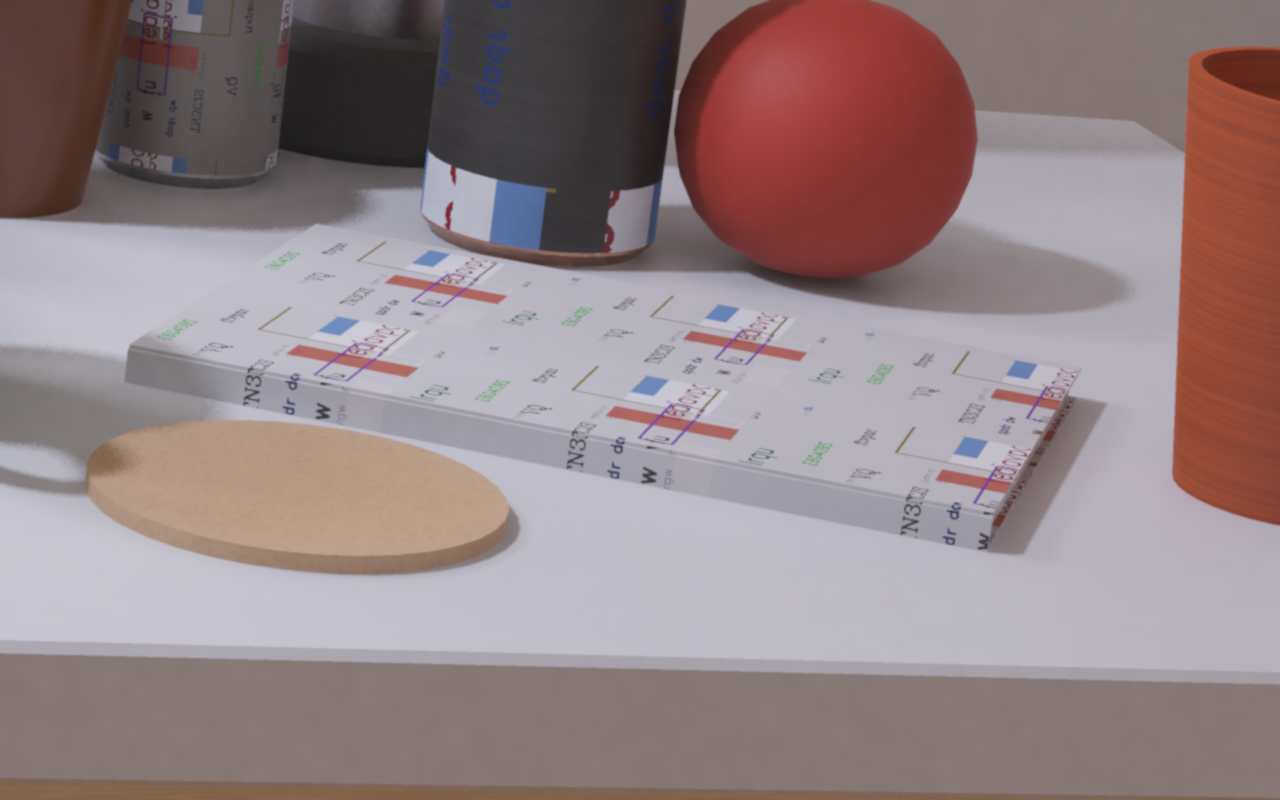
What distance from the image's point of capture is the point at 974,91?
4747 mm

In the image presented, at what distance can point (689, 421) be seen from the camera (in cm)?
98.9

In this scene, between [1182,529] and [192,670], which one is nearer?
[192,670]

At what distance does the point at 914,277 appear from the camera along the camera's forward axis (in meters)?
1.190

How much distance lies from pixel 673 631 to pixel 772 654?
0.022m

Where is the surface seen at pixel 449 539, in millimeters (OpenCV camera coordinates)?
(-41, 30, 898)

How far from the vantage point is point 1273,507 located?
100.0cm

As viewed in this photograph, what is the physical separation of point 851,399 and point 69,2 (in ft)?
0.788

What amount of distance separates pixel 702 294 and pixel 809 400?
127 mm

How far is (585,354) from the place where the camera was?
1.034 metres

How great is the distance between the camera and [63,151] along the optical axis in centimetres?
112.6

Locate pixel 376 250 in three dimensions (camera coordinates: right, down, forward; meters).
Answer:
(-0.069, -0.039, 1.105)

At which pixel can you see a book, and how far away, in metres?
(622, 382), 1.014 metres

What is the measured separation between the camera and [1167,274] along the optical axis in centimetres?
123.3

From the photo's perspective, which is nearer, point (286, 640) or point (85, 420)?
point (286, 640)

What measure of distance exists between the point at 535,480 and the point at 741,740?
4.62 inches

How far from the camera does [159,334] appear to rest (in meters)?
1.002

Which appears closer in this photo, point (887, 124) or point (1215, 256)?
point (1215, 256)
